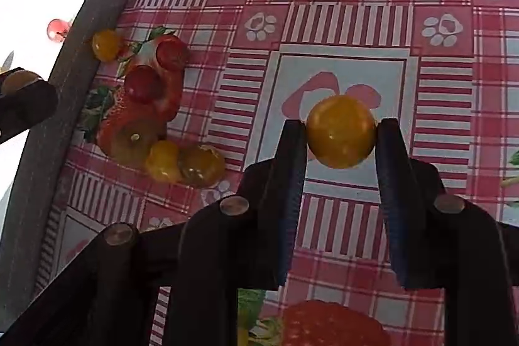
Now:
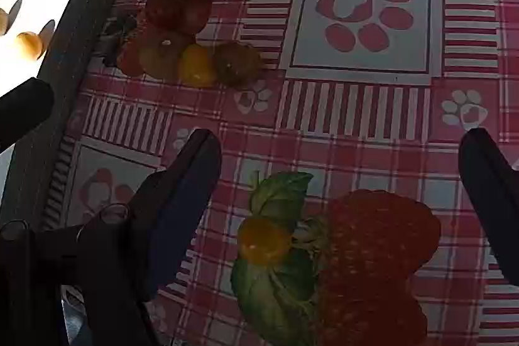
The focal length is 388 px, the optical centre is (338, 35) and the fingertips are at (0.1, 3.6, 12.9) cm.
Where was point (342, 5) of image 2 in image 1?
[309, 108]
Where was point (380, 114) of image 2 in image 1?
[338, 230]
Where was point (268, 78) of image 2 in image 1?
[232, 180]
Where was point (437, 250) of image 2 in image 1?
out of view
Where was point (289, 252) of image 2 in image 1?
[248, 344]
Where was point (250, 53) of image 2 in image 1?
[213, 157]
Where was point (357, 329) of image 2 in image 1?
out of view
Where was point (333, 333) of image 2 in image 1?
out of view
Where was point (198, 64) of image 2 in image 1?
[164, 161]
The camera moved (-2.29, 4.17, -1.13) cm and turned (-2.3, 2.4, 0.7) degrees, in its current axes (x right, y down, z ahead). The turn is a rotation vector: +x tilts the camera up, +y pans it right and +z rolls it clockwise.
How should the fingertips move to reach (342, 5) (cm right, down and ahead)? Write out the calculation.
Same point in image 1: (309, 108)
Lens distortion: small
With the camera's turn undone = (309, 108) rotated by (2.3, -2.4, -0.7) degrees = (294, 93)
Disparity in y = 93 - 5 = 88 px
Pixels from centre = 93 - 35 = 58 px
Depth = (focal length * move down - pixels from centre * move ahead) / disparity = (388 * 4.17 - 58 * (-1.13)) / 88 = (1617.96 - (-65.54)) / 88 = 1683.5 / 88 = 19.1 cm
Right of the camera = (x - centre x) * depth / focal length = (342 - 338) * 19.1 / 388 = 0.2 cm
Down from the camera = (y - centre y) * depth / focal length = (5 - 35) * 19.1 / 388 = -1.5 cm
Offset = (right, down, depth) - fingertips = (0.2, -1.5, 19.1) - (0.1, 3.6, 12.9) = (0.1, -5.1, 6.2) cm
Between the fingers? no
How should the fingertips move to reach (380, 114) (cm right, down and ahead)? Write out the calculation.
Same point in image 1: (338, 230)
Lens distortion: too large to triangulate
Depth by eye ~ 16.1 cm
Right of the camera = (x - centre x) * depth / focal length = (380 - 338) * 16.1 / 388 = 1.7 cm
Down from the camera = (y - centre y) * depth / focal length = (114 - 35) * 16.1 / 388 = 3.3 cm
Offset = (right, down, depth) - fingertips = (1.7, 3.3, 16.1) - (0.1, 3.6, 12.9) = (1.6, -0.3, 3.2) cm
Between the fingers? no
